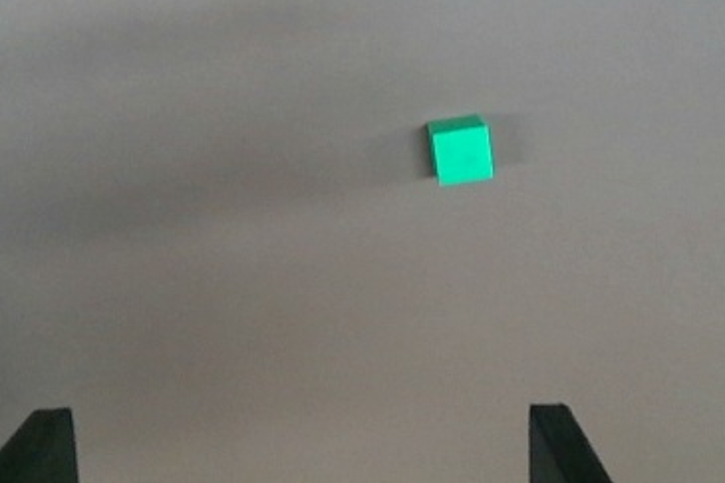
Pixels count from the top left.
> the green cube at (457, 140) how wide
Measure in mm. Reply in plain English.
I'd put it at 36mm.
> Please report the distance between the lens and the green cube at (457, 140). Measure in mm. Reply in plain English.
Roughly 496mm.
